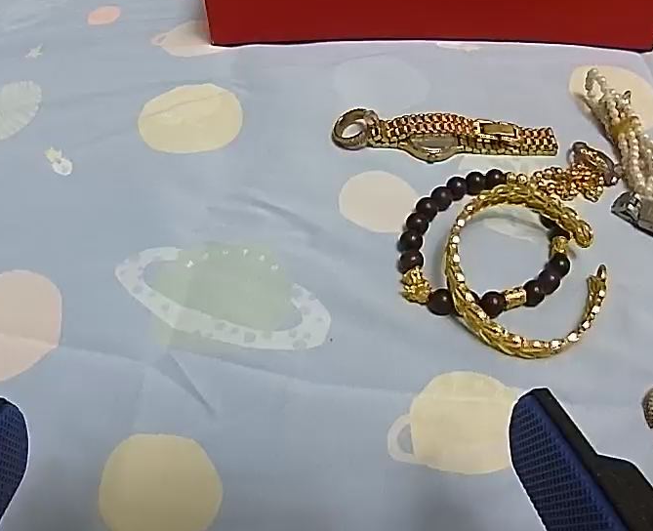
1. What distance separates the pale blue cloth at (36, 185) from the camera? (in mm) Don't use digits.
two hundred twenty-five millimetres
2. From the camera, how far is the gold watch at (441, 137)? (in mm) Don't use digits.
two hundred thirty-four millimetres
3. Check which of point (194, 157) and point (350, 492) is farther from the camera.
point (194, 157)
4. Of point (572, 171) and point (565, 263), which sits deeper in the scene?
point (572, 171)
5. I'd like the distance from the camera to point (620, 329). (in mm) Don't use digits.
one hundred eighty-five millimetres
6. How much distance lies between point (620, 329) and the pale blue cloth at (36, 185), point to point? (in mm) Don't use digits.
two hundred twenty-six millimetres
7. Straight-line distance, point (350, 492) to the gold watch at (441, 137)? (in mm) Don't use digits.
one hundred forty-two millimetres
8. How far away does point (613, 143) sit from the point where this was shot? (in mm) Don't use digits.
two hundred forty millimetres
